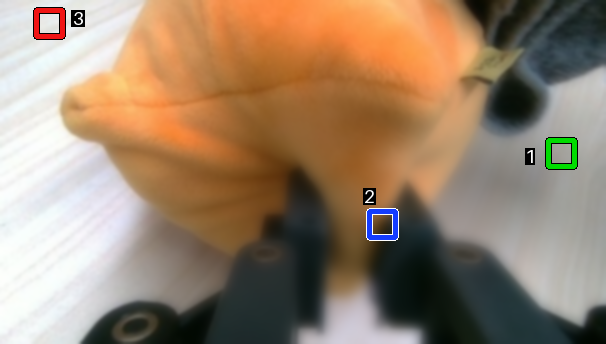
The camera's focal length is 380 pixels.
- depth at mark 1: 26.2 cm
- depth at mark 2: 8.5 cm
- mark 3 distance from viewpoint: 20.6 cm
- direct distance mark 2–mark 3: 21.7 cm
